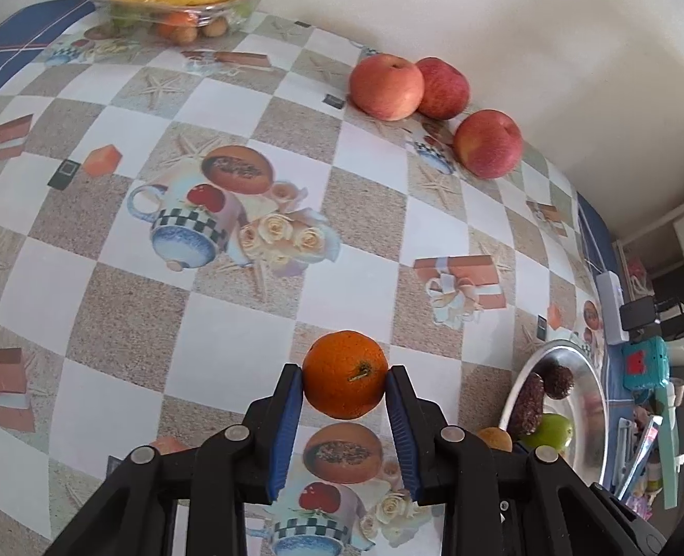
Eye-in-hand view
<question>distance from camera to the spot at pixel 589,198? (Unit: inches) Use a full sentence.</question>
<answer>The spot at pixel 589,198 sits 18.6 in from the camera.</answer>
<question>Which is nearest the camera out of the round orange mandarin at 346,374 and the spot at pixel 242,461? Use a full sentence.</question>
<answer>Measured from the camera, the closer of the round orange mandarin at 346,374 and the spot at pixel 242,461 is the spot at pixel 242,461.</answer>
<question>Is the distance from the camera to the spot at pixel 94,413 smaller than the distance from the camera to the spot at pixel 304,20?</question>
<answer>Yes.</answer>
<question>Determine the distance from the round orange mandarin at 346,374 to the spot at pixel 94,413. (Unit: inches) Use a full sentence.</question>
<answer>In the real scene, the round orange mandarin at 346,374 and the spot at pixel 94,413 are separated by 5.4 in, point to point.</answer>
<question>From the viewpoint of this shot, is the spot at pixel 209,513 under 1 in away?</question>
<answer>No.</answer>
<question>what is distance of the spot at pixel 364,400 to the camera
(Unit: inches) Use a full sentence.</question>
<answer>The z-distance from the camera to the spot at pixel 364,400 is 4.4 in.</answer>
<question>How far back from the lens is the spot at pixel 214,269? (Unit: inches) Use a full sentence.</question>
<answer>From the viewpoint of this photo, the spot at pixel 214,269 is 6.9 in away.</answer>
